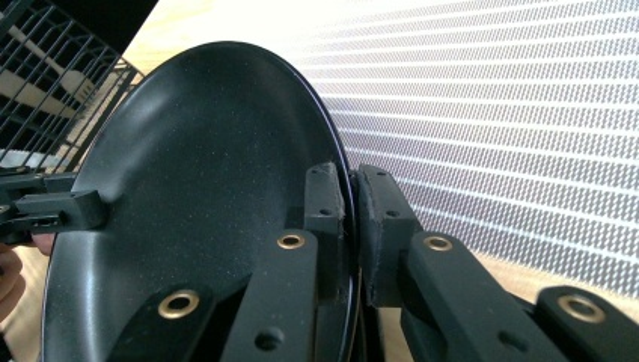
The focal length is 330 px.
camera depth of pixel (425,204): 0.158 m.
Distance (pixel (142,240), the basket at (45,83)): 0.255 m.
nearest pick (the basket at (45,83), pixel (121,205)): Pixel (121,205).
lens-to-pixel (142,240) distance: 0.204 m.
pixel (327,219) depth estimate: 0.077 m.
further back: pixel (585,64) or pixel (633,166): Pixel (585,64).
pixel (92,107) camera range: 0.378 m.
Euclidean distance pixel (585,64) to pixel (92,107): 0.449 m.
